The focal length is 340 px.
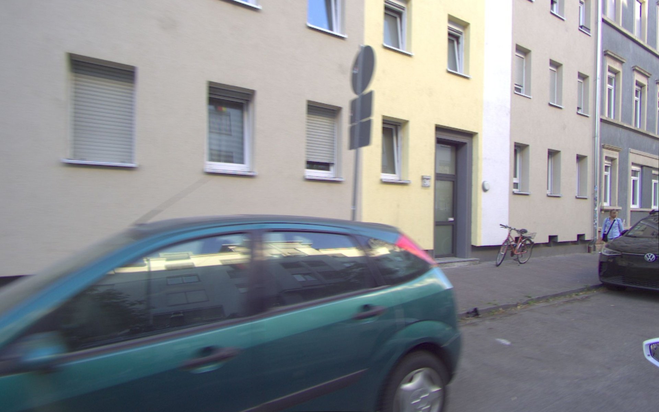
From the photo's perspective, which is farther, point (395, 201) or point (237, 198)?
point (395, 201)

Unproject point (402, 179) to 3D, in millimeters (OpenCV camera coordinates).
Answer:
(1587, -625, 7564)

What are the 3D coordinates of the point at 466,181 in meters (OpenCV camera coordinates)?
(3.58, -0.69, 9.00)

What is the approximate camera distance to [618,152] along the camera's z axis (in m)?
13.9

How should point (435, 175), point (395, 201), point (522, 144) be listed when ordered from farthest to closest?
point (522, 144), point (435, 175), point (395, 201)

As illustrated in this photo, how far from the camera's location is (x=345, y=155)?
22.3ft

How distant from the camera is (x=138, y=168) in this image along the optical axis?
4.97 metres

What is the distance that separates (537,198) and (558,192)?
4.03 feet

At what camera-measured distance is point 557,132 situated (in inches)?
434

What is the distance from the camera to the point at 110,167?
4.82 meters

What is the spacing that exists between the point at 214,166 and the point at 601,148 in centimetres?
1447

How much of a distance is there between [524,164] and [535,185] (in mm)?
781

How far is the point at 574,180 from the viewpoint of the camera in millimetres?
12240

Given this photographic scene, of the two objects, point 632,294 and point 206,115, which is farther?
point 632,294

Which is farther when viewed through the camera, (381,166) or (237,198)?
(381,166)

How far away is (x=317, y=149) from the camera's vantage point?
6.79 m

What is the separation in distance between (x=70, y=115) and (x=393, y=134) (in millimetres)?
6162

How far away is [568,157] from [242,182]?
11.2 m

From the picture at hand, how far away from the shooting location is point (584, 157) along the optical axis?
12.0 meters

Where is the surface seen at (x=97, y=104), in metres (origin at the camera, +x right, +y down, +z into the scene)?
(-3.41, -1.46, 4.92)

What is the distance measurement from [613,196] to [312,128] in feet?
44.8

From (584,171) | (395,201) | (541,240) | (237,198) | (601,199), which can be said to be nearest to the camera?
(237,198)

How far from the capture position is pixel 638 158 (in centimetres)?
1485
